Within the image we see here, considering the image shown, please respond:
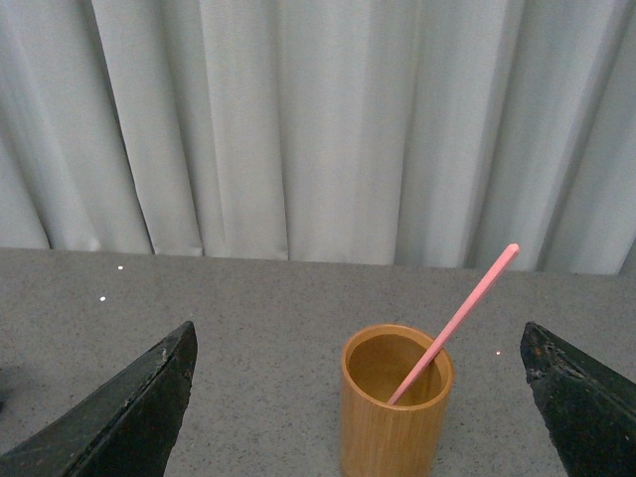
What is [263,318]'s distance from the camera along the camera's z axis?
1.703ft

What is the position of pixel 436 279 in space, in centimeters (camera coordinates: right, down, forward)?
(17.8, 5.5, 59.5)

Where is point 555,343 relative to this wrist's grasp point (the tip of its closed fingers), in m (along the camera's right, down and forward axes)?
(0.045, 0.000, -0.012)

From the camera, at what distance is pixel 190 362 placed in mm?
96

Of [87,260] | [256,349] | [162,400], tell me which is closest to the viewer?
[162,400]

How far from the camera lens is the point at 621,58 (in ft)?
1.639

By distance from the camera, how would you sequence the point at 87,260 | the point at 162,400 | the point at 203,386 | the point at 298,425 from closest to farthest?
the point at 162,400 < the point at 298,425 < the point at 203,386 < the point at 87,260

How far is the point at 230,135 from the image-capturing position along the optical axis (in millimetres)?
523

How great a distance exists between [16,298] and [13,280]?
0.052 metres

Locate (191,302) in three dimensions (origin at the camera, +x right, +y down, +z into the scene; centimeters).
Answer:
(-17.6, 8.2, 54.7)

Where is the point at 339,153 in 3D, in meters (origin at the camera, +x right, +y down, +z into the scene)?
(0.029, -0.124, 0.546)

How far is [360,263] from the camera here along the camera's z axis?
0.629 m

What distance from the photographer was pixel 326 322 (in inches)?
20.22

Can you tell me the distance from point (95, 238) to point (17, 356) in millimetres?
233

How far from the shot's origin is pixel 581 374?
0.079 metres

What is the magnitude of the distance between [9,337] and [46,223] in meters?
0.246

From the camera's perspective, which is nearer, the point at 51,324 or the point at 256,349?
the point at 256,349

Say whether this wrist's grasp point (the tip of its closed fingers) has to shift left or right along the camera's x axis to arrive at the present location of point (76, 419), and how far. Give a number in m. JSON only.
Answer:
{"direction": "left", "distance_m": 0.049}

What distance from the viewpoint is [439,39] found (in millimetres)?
495

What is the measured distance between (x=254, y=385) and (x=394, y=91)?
1.279ft

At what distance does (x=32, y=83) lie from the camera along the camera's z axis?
1.730 ft

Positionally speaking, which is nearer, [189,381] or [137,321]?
[189,381]

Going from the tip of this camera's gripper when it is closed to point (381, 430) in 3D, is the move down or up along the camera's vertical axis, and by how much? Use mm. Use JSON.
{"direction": "down", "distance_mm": 108}

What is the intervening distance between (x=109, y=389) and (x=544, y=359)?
0.305 ft

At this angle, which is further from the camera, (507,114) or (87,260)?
(87,260)

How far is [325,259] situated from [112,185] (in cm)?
34.2

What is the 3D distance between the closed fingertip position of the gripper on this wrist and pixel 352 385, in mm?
191
